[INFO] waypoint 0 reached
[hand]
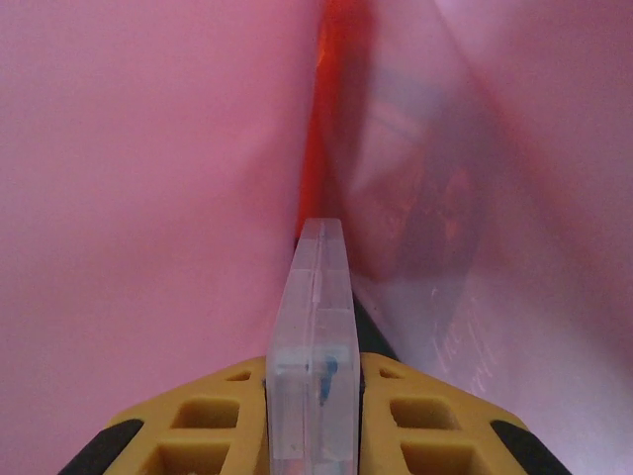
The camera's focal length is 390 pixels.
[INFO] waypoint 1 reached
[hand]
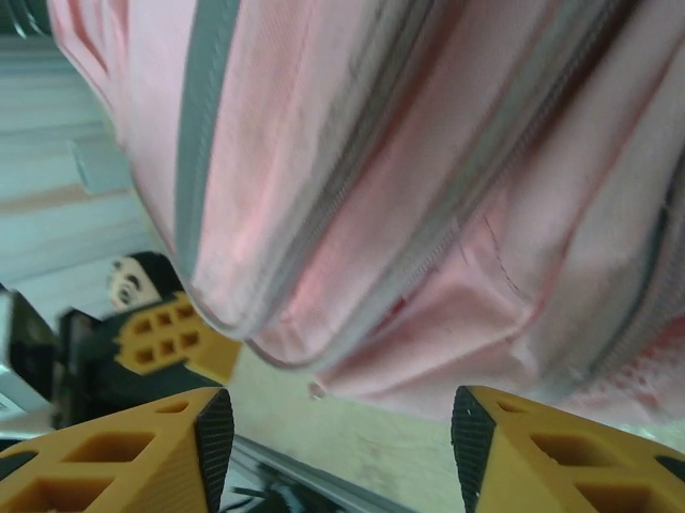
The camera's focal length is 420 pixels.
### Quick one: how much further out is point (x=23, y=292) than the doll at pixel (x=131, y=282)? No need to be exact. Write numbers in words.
Four inches.

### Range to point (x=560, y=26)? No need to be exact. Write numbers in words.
Three inches.

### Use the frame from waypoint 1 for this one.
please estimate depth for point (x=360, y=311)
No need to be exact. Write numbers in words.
Five inches.

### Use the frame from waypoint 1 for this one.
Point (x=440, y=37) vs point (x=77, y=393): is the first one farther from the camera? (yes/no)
No.

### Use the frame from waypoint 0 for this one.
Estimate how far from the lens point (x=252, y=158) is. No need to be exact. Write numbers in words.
Six inches.

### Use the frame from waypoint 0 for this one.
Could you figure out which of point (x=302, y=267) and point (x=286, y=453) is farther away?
Point (x=302, y=267).

